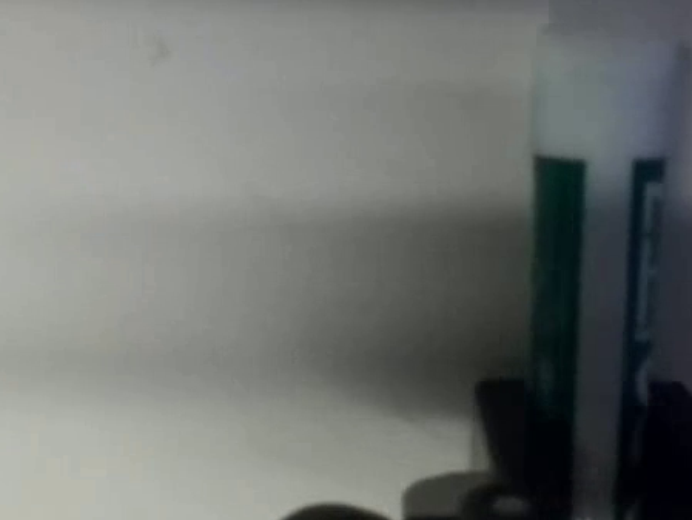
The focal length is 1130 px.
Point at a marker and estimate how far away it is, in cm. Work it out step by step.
Location: (612, 65)
Edge pixels: (568, 488), (617, 21)
Size in pixels = √((617 - 568)² + (488 - 21)²) = 470 px
Physical size ≈ 6.7 cm
Distance = focal length · physical size / size in pixels = 1130 · 6.7 / 470 = 16.1 cm
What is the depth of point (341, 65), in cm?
16.4
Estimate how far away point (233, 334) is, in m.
0.17
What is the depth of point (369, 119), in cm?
16.6
